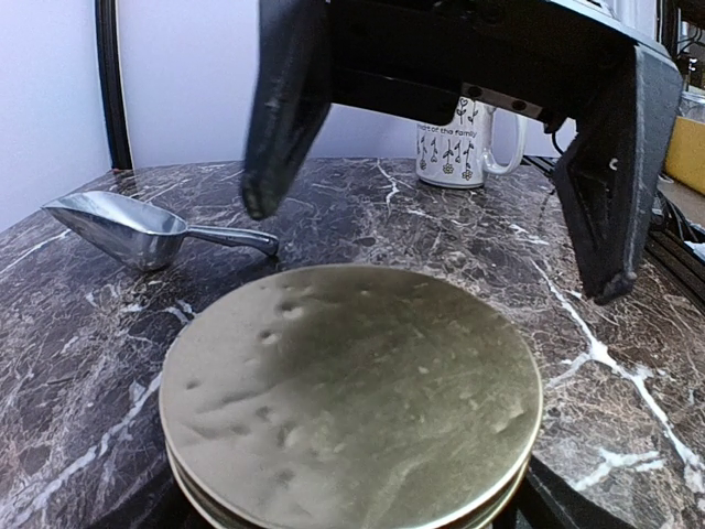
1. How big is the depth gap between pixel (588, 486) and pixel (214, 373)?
around 2.8 centimetres
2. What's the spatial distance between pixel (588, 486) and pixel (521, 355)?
around 8.2 centimetres
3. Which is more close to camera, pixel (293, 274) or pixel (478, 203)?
pixel (293, 274)
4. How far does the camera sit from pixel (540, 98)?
around 11.8 centimetres
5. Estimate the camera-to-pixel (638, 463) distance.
around 10.2 centimetres
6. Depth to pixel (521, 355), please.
around 7.5 centimetres
